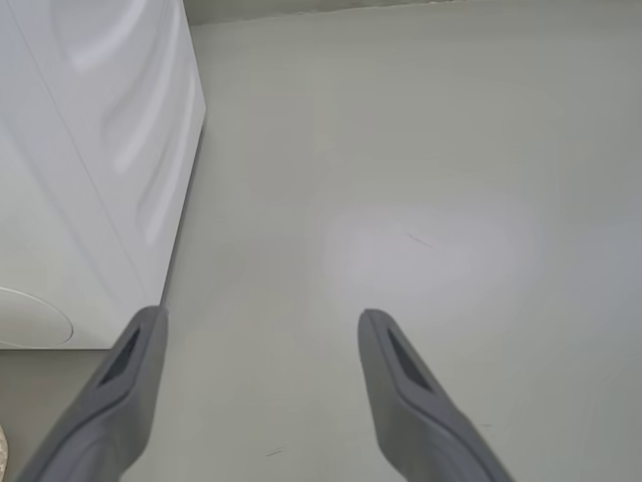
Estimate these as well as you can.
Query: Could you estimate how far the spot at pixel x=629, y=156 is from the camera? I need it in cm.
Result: 60.1 cm
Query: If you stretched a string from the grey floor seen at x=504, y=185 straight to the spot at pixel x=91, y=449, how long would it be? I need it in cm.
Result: 57.6 cm
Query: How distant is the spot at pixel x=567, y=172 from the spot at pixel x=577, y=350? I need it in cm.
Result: 22.9 cm
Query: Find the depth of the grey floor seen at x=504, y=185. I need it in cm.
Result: 57.8 cm
